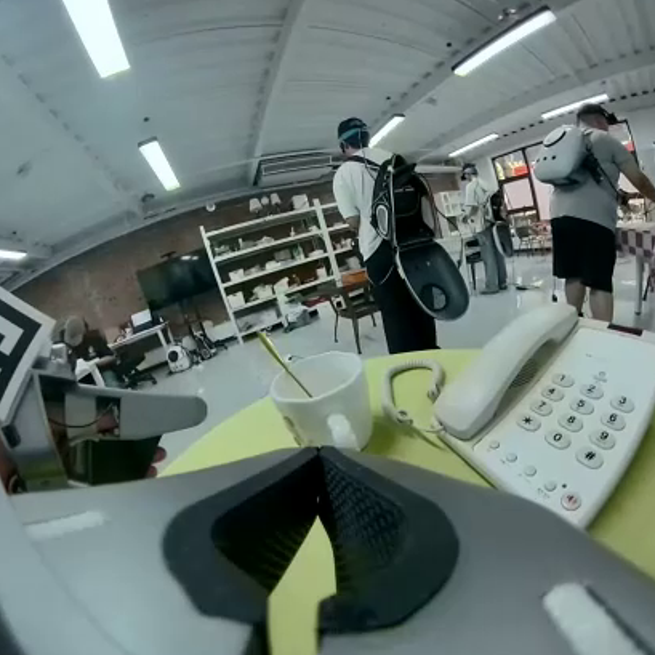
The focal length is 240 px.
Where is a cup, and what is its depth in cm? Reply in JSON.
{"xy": [337, 417], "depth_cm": 18.4}
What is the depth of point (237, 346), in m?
3.50
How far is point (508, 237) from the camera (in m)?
2.37
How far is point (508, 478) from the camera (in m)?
0.12
